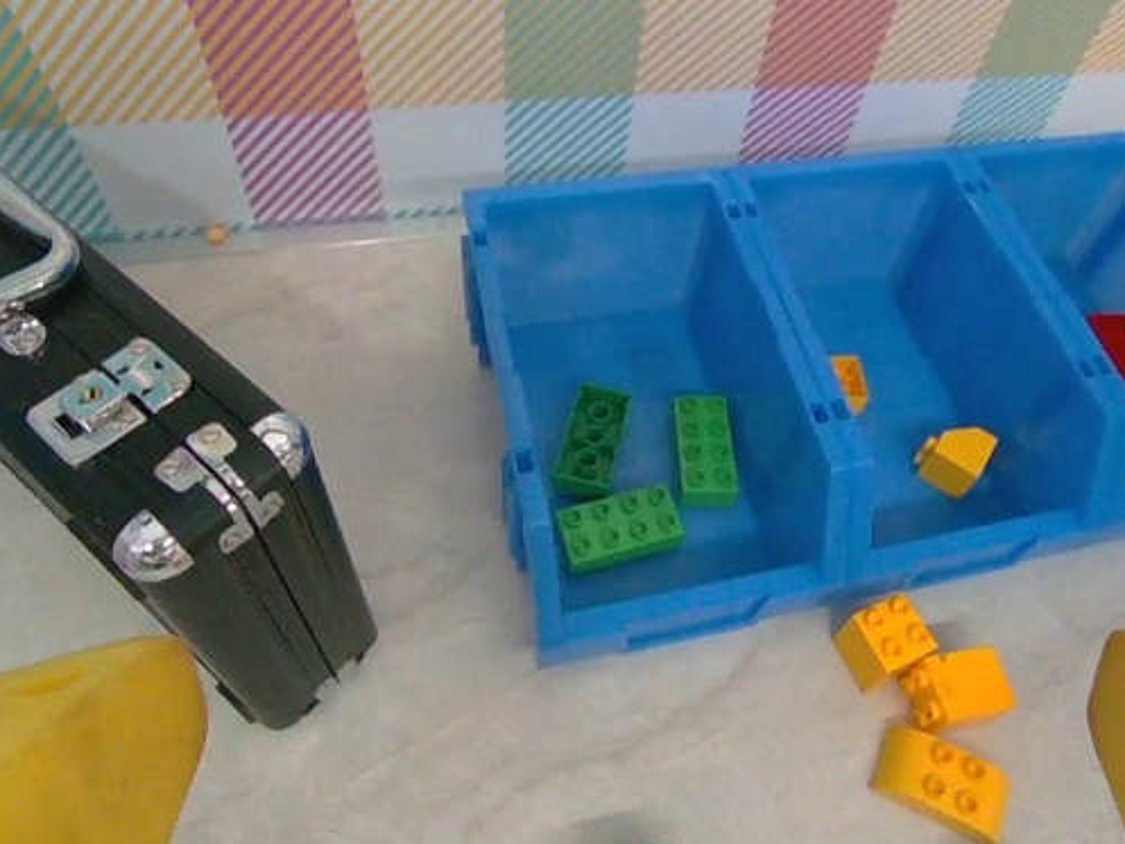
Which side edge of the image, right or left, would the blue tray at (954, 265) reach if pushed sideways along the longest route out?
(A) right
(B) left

(B) left

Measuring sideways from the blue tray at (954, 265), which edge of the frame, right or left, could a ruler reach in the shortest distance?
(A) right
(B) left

(A) right

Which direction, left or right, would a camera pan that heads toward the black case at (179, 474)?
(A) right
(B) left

(B) left

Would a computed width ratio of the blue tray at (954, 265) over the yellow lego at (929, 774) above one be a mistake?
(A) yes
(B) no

(B) no

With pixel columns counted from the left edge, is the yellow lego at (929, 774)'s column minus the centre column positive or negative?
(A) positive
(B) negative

(A) positive

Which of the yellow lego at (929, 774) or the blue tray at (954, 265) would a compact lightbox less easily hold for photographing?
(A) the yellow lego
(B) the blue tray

(B) the blue tray

